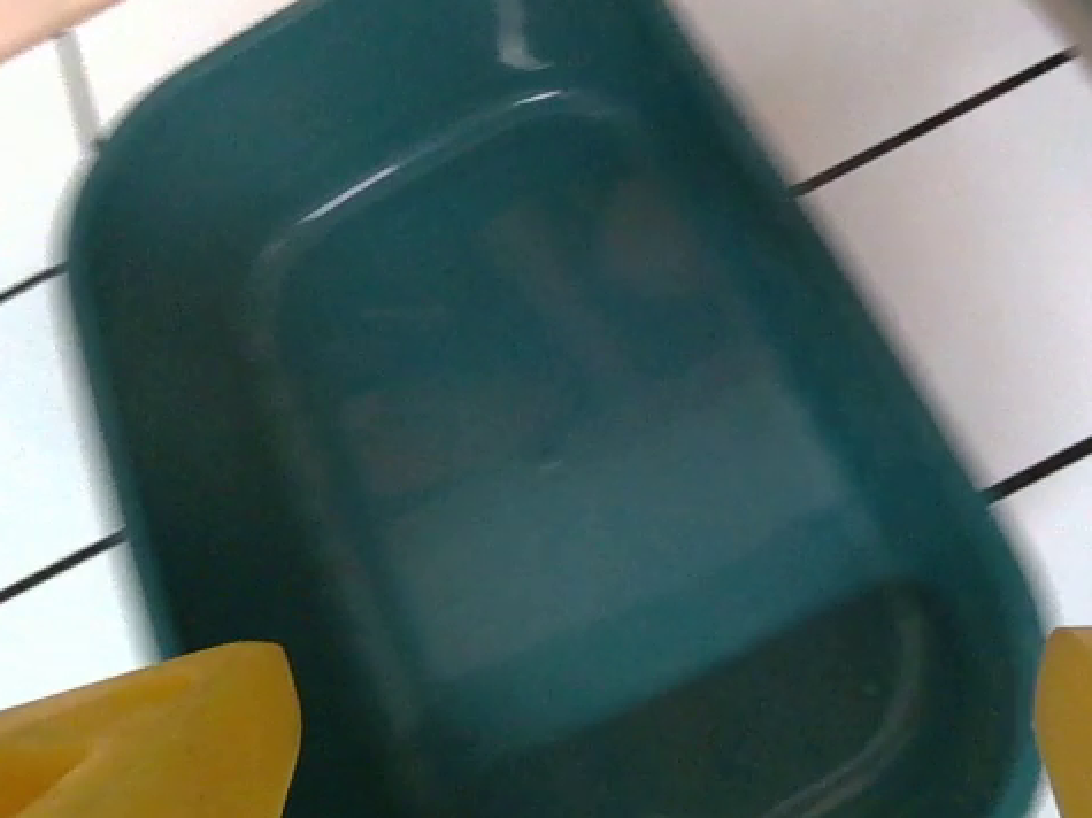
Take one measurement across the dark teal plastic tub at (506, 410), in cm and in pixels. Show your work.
Real size ≈ 16.2 cm
Opposite edges: (165, 643), (878, 334)
Apparent size = √((878 - 165)² + (643 - 334)²) = 777 px
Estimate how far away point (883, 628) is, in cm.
22.3
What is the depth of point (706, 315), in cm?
25.7
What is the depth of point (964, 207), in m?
0.255
